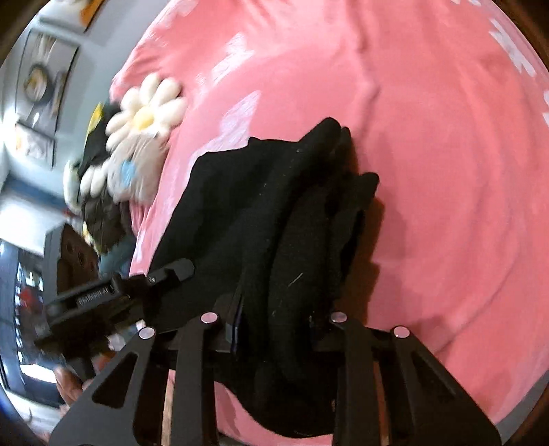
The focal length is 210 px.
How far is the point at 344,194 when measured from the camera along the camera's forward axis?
161 millimetres

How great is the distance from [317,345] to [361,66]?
0.347 meters

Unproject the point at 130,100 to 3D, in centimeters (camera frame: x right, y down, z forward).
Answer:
(-79.6, -67.3, 80.6)

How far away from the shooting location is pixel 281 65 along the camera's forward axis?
0.362 m

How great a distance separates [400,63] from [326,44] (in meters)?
0.191

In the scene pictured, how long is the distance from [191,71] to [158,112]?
258mm

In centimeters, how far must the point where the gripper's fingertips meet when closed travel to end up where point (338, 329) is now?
5.8

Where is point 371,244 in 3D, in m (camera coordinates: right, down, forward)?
(0.083, 0.018, 0.167)

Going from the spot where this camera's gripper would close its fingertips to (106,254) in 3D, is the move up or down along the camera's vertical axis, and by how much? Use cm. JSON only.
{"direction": "down", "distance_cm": 22.9}

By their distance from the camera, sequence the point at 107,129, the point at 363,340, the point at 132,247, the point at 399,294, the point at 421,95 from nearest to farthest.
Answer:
the point at 363,340, the point at 399,294, the point at 421,95, the point at 107,129, the point at 132,247

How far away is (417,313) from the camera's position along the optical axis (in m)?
0.127

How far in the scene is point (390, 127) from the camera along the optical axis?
18.8cm

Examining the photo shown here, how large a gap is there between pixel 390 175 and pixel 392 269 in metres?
0.087

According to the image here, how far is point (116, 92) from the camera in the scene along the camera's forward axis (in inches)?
32.30

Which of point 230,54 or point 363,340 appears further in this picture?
point 230,54

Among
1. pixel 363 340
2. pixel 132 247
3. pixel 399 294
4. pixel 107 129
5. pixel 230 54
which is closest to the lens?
pixel 363 340

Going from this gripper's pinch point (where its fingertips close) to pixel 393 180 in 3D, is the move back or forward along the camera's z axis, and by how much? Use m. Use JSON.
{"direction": "forward", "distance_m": 0.042}

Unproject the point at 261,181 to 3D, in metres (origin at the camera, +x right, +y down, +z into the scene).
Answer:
(-0.013, -0.042, 0.212)

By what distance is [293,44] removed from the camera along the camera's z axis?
388mm

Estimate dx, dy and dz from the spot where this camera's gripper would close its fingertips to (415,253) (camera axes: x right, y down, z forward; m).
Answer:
(0.113, -0.011, 0.014)

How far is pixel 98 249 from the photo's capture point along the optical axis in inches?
49.31

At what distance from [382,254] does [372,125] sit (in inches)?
5.51

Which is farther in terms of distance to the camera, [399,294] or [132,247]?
[132,247]

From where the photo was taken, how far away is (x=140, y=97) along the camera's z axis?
0.816m

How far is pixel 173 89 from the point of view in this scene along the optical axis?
0.786 meters

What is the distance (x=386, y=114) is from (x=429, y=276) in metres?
0.177
